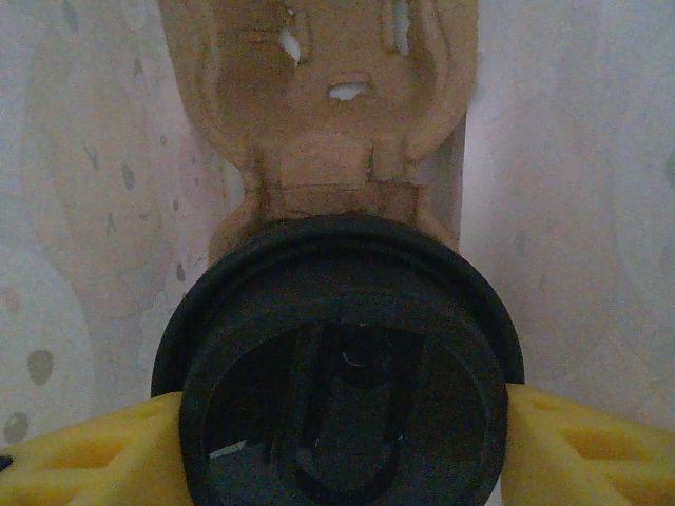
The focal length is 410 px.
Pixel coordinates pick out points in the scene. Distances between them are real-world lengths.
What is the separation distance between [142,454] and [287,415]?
0.084 ft

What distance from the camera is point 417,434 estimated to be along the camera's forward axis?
3.23 inches

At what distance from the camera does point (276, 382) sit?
0.258 feet

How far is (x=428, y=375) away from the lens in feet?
0.259

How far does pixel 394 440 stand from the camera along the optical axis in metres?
0.082

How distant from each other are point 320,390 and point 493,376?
0.110 ft

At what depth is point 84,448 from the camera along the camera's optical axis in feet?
0.234

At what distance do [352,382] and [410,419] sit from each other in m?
0.014

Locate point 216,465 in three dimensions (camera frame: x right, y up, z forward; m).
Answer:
(-0.024, -0.042, 0.081)

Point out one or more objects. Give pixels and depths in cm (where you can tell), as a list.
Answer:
- black-lidded coffee cup [343, 358]: 7.8 cm
- brown moulded carrier [316, 158]

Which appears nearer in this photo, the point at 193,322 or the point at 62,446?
the point at 62,446

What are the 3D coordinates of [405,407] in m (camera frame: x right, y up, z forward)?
(0.013, -0.030, 0.081)

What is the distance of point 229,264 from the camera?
0.284ft

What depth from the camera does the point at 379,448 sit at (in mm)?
83

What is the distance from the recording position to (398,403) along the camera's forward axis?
0.080 m

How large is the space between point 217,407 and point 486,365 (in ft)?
0.170
